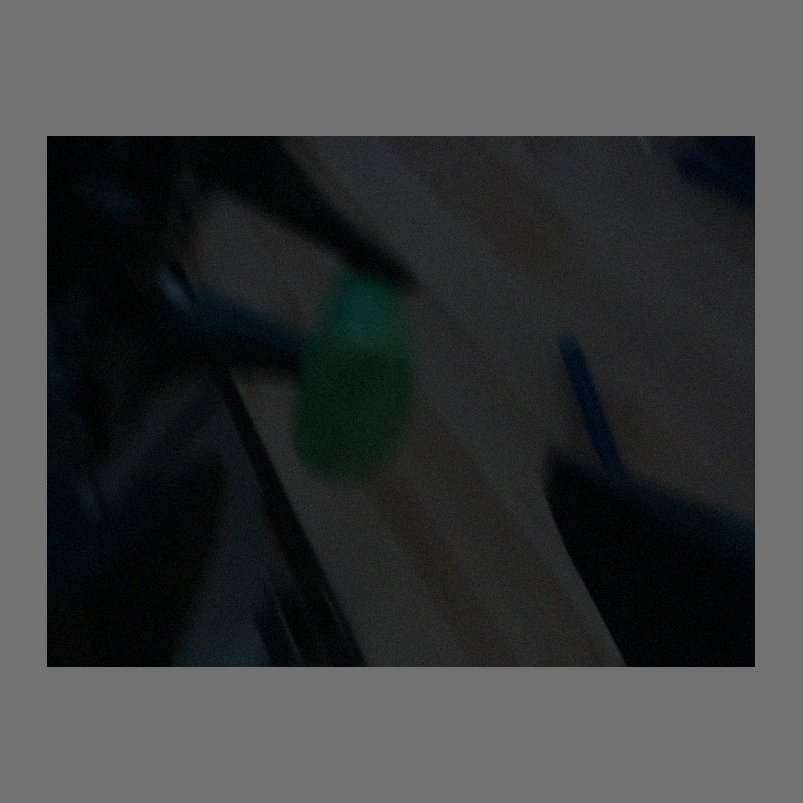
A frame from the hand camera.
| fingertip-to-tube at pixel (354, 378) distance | 2.6 cm. |
